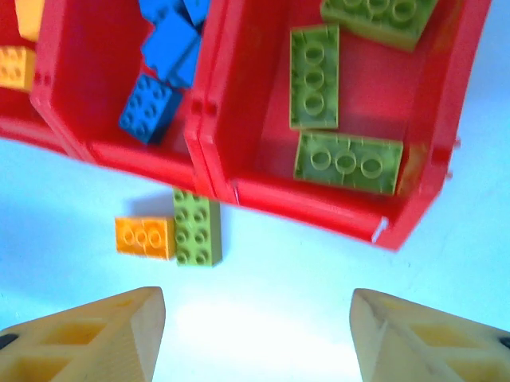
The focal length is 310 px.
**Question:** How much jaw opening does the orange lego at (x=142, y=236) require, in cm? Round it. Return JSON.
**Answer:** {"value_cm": 3}

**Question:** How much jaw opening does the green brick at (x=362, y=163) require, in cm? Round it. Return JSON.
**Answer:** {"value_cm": 3}

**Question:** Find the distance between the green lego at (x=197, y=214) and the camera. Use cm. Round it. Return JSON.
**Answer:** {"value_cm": 24}

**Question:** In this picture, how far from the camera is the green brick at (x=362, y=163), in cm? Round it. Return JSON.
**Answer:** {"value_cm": 20}

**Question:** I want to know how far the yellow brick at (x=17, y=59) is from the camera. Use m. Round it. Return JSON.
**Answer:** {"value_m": 0.26}

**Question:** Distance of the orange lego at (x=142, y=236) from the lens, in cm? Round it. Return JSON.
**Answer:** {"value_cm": 26}

